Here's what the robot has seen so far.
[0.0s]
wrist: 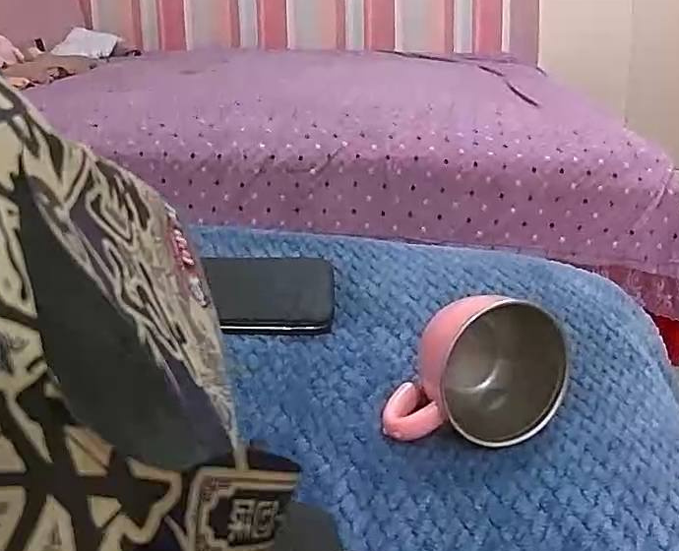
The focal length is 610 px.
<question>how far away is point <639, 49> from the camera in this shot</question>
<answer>208.4 cm</answer>
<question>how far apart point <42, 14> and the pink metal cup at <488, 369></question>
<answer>284.3 cm</answer>
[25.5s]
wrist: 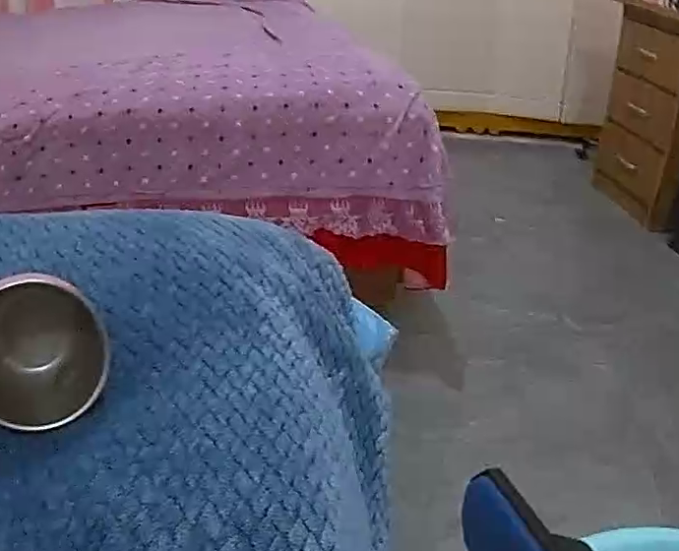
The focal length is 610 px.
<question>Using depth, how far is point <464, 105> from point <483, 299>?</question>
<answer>136.9 cm</answer>
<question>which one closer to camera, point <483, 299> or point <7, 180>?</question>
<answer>Point <7, 180></answer>
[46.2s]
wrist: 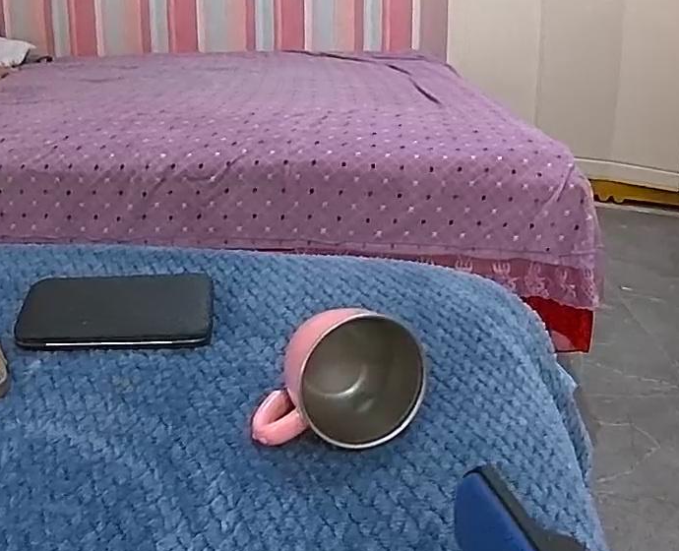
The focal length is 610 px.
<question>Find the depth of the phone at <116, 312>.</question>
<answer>44.3 cm</answer>
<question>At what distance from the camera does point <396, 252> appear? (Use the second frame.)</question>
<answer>114.2 cm</answer>
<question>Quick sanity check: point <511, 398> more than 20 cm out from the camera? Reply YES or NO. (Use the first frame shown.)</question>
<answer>YES</answer>
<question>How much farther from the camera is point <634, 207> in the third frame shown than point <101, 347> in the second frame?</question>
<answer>223.1 cm</answer>
